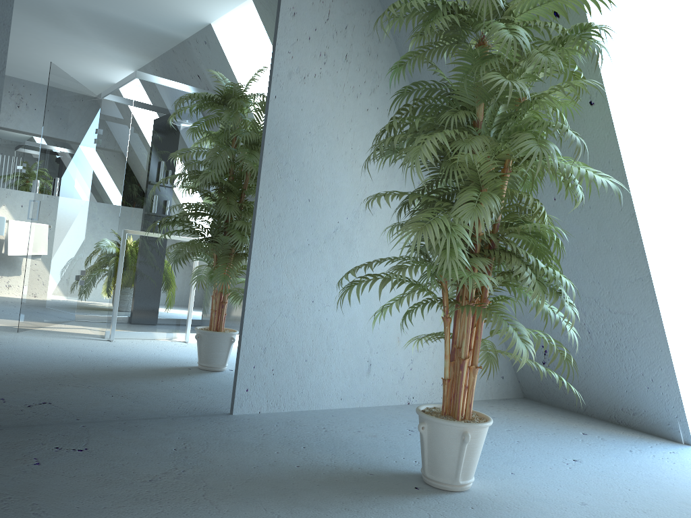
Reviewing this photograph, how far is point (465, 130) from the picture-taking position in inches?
84.6

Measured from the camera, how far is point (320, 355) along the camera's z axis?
3.14 metres

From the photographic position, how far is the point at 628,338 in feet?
10.5

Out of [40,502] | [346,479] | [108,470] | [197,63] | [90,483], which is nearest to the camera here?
[40,502]

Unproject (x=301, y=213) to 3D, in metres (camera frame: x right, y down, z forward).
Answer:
(-0.22, -0.23, 3.02)

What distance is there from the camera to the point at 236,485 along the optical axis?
1.98 metres

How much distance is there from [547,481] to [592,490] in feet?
0.54

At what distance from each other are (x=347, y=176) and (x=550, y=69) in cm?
146

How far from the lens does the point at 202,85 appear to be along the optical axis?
2.69m

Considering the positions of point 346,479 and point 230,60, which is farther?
point 230,60

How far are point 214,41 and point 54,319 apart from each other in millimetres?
1390

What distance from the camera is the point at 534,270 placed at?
6.73ft

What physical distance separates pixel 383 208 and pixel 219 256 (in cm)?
101

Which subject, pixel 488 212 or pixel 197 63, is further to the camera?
pixel 197 63

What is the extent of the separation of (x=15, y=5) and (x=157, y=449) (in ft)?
5.73

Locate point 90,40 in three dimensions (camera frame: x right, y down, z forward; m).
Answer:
(-1.02, -0.88, 2.40)

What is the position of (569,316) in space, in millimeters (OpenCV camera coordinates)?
(755, 194, 2012)

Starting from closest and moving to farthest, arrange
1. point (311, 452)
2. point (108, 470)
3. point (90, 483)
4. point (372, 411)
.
point (90, 483)
point (108, 470)
point (311, 452)
point (372, 411)

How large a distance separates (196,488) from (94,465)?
15.0 inches

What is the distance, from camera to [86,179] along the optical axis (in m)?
2.42

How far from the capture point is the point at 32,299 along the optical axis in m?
2.33

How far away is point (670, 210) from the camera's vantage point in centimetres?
298

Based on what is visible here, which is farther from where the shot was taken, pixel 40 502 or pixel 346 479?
pixel 346 479
